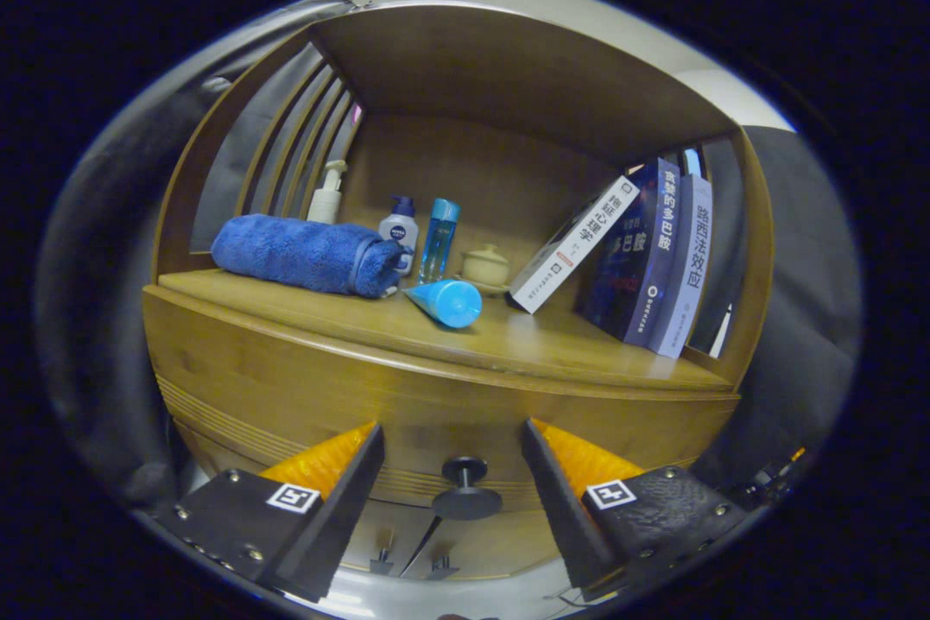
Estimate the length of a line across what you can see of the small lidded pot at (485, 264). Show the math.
Physical size ≈ 6.2 cm
Opposite edges: (463, 261), (508, 268)
Size in pixels = √((508 - 463)² + (268 - 261)²) = 46 px
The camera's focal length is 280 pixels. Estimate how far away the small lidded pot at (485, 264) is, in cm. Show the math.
Distance = focal length × physical size / size in pixels = 280 × 6.2 / 46 = 37.7 cm
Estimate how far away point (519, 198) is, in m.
0.45
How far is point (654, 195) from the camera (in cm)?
24.1
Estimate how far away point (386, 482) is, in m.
0.15
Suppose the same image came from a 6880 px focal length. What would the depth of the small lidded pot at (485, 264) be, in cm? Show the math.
Distance = focal length × physical size / size in pixels = 6880 × 6.2 / 46 = 927.3 cm
